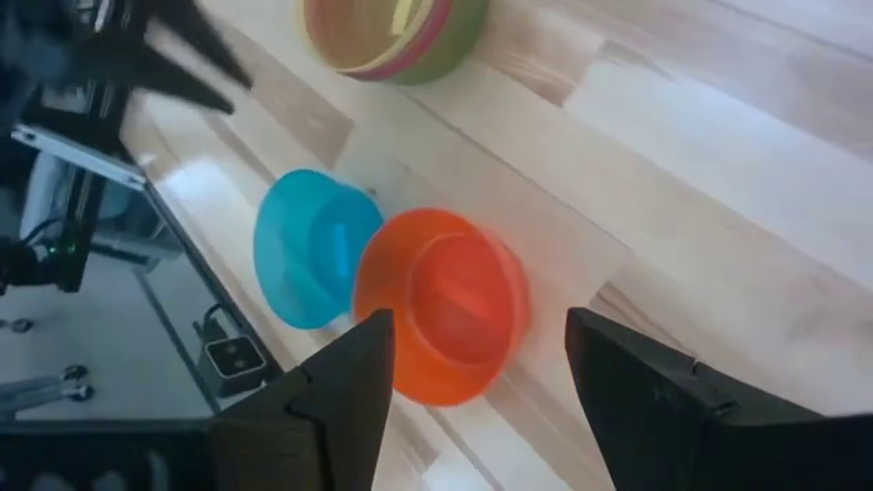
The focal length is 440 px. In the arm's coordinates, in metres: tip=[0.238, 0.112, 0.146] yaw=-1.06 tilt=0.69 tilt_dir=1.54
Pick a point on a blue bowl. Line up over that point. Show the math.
Blue bowl: at (319, 217)
Going straight down, the gripper lands at: (626, 276)
Error right in the image ~ -0.246 m
Error up in the image ~ 0.038 m
Image right, in the arm's axes = (cos(yaw), sin(yaw)) = (cos(-1.06), sin(-1.06)) = (0.489, -0.872)
Image up, in the arm's axes = (-sin(yaw), cos(yaw)) = (0.872, 0.489)
Move = error right * image right + error up * image up = -0.246 * (0.489, -0.872) + 0.038 * (0.872, 0.489) = (-0.087, 0.233) m
New position = tip + move = (0.238, 0.112) + (-0.087, 0.233) = (0.151, 0.345) m
Length of the move = sqrt((-0.087)**2 + 0.233**2) = 0.249 m
Lined up before moving (within 0.02 m)? 0.249 >= 0.02, so no
